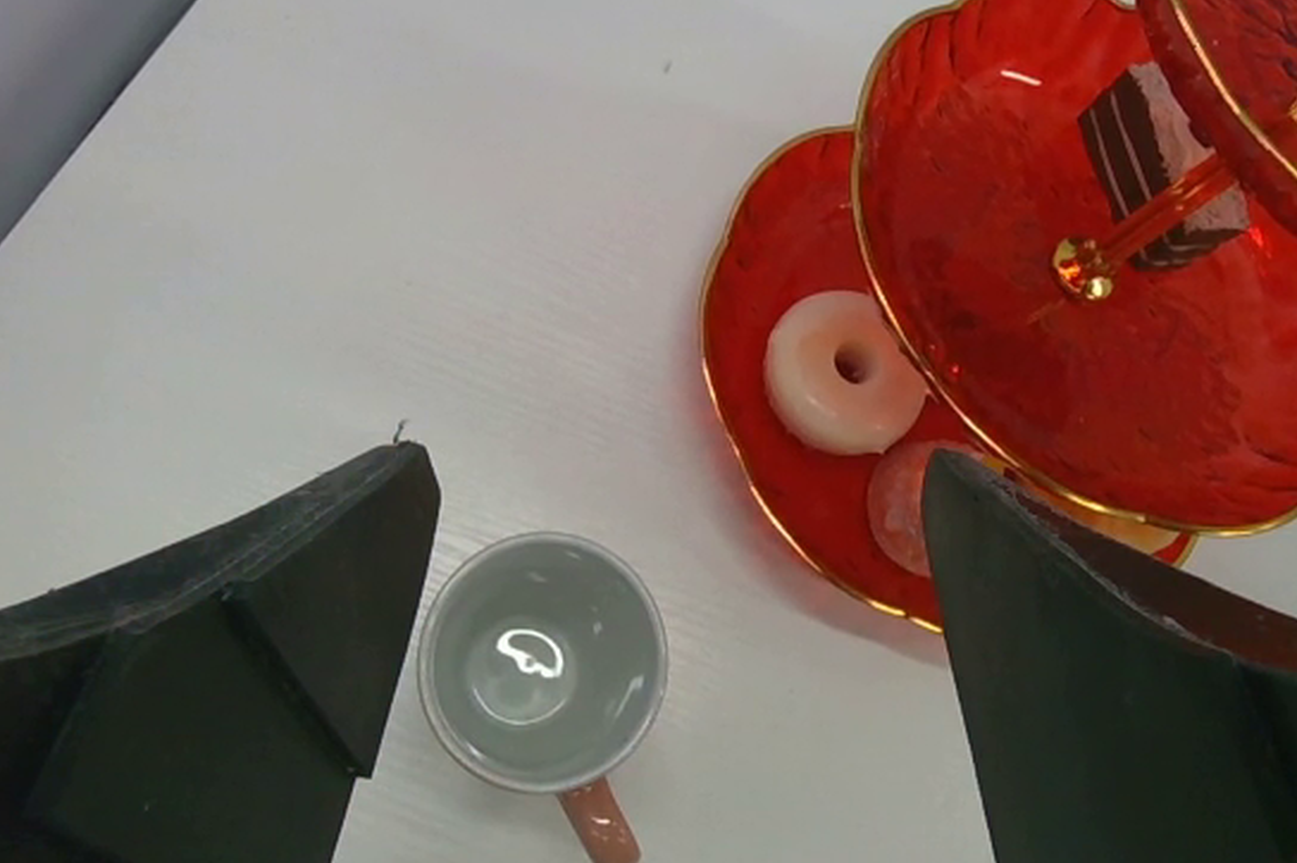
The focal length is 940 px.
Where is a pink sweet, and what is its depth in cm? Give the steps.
Position in the image: (900, 497)
Endpoints: (887, 556), (937, 442)
Size in pixels = √((937 - 887)² + (556 - 442)²) = 124 px
Physical size ≈ 5.1 cm
Distance = focal length × physical size / size in pixels = 940 × 5.1 / 124 = 38.7 cm
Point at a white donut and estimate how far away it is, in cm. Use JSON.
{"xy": [845, 370], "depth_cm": 39.0}
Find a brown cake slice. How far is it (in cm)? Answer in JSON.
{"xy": [1150, 163], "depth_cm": 29.7}
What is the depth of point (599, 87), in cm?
43.6
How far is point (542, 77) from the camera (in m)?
0.43
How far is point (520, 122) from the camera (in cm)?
41.9
